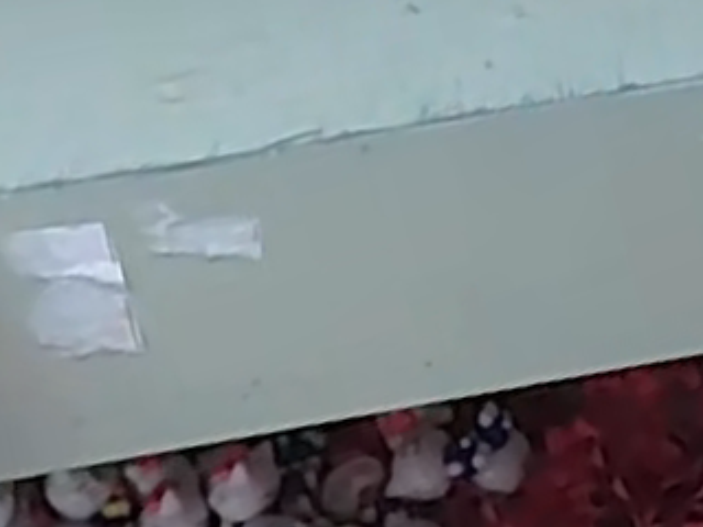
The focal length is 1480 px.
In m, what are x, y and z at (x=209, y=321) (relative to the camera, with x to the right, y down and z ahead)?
(-0.024, 0.010, 0.258)

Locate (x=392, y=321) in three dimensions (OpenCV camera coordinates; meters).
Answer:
(0.007, 0.010, 0.261)

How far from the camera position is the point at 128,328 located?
0.255 m

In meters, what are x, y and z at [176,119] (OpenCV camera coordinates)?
(-0.028, -0.023, 0.246)

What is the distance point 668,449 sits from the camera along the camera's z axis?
1.682 feet

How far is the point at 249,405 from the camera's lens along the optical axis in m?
0.267

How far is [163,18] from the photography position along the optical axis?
0.903ft

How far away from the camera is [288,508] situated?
1.660 feet

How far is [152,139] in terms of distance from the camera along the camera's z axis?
9.54 inches

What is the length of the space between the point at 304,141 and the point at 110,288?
41 millimetres

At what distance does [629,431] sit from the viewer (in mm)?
523

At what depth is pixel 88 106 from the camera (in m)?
0.253

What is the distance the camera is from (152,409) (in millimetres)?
265
